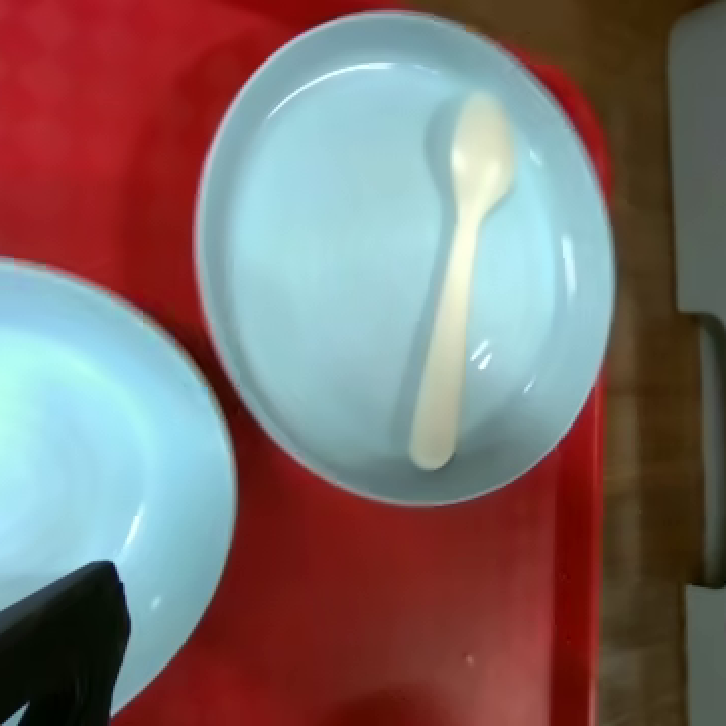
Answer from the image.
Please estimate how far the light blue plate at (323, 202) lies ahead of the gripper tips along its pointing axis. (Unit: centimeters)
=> Ignoring sideways offset, the light blue plate at (323, 202) is ahead of the fingertips along the gripper's axis by 17.3 cm.
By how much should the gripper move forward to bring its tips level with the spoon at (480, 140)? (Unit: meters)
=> The approach depth from the fingertips to the spoon at (480, 140) is about 0.217 m.
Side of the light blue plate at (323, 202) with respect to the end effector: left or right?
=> In this image, the light blue plate at (323, 202) sits on the gripper's left.
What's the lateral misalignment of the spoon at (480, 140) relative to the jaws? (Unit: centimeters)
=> Taken left-right from the claw, the spoon at (480, 140) is located 2.0 cm to the right.
